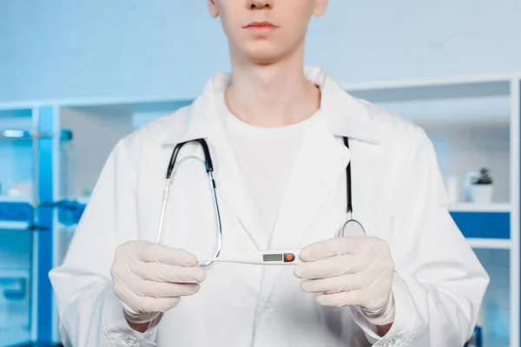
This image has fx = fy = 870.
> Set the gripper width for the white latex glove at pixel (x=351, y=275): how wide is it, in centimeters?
roughly 10.8 cm
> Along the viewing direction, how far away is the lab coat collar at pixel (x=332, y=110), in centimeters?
roughly 116.6 cm
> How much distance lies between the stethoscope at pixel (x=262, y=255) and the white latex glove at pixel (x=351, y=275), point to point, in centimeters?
roughly 9.7 cm
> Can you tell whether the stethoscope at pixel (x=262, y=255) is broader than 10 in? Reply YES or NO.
NO
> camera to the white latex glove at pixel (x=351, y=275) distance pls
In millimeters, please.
roughly 927 mm
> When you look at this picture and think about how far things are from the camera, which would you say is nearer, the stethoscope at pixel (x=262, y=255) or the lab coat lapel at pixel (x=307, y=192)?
the stethoscope
